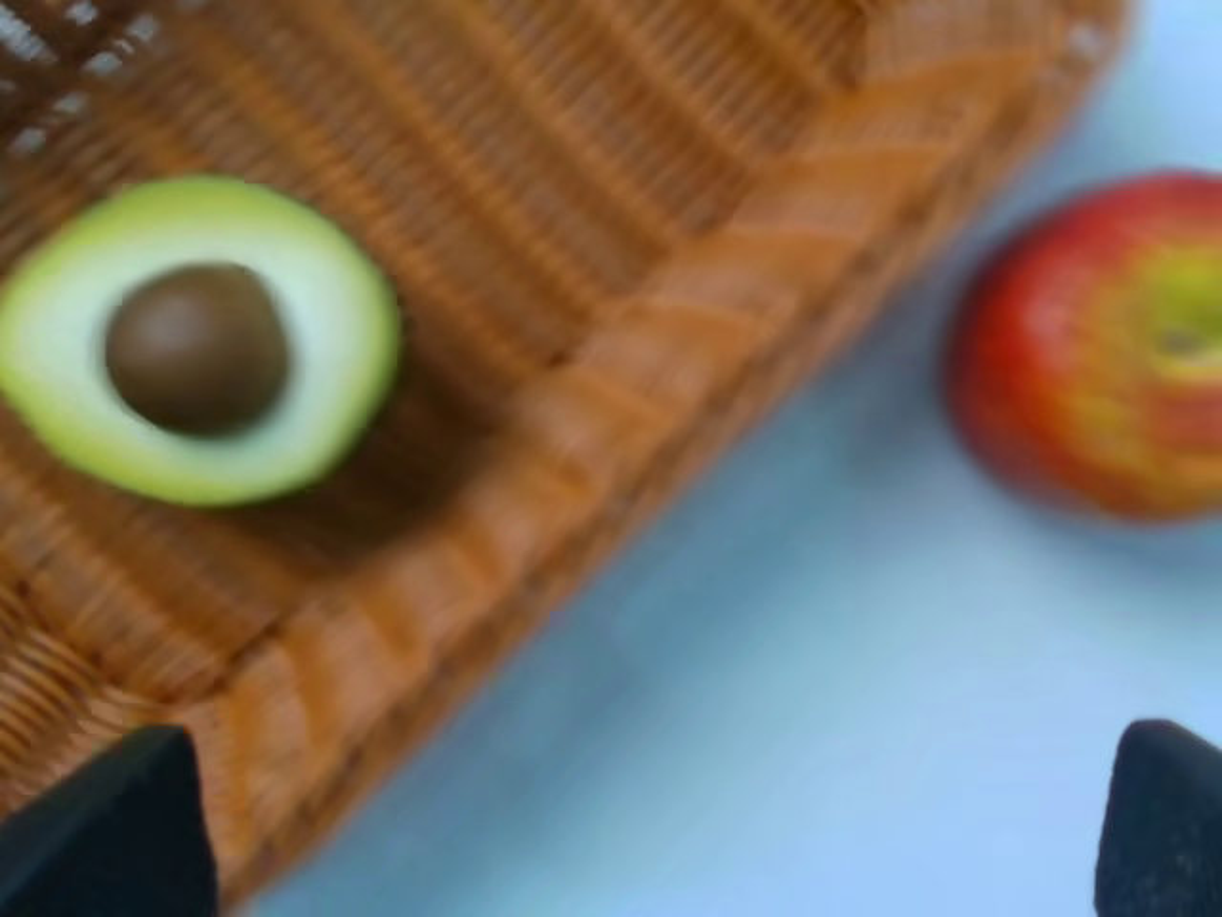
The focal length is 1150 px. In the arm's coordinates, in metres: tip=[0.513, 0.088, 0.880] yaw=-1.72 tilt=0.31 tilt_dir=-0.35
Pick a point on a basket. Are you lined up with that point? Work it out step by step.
Basket: at (634, 209)
Spot straight below the gripper: (580, 531)
Offset right in the picture ~ 0.014 m
Offset up in the picture ~ 0.080 m
Picture right, in the arm's axes = (cos(yaw), sin(yaw)) = (cos(-1.72), sin(-1.72)) = (-0.149, -0.989)
Picture up, in the arm's axes = (-sin(yaw), cos(yaw)) = (0.989, -0.149)
Move = offset right * picture right + offset up * picture up = 0.014 * (-0.149, -0.989) + 0.080 * (0.989, -0.149) = (0.077, -0.026) m
Goal = tip + move = (0.513, 0.088) + (0.077, -0.026) = (0.590, 0.062) m
Length of the move = sqrt(0.077**2 + (-0.026)**2) = 0.081 m
Lined up (within 0.02 m)? 0.081 >= 0.02, so no
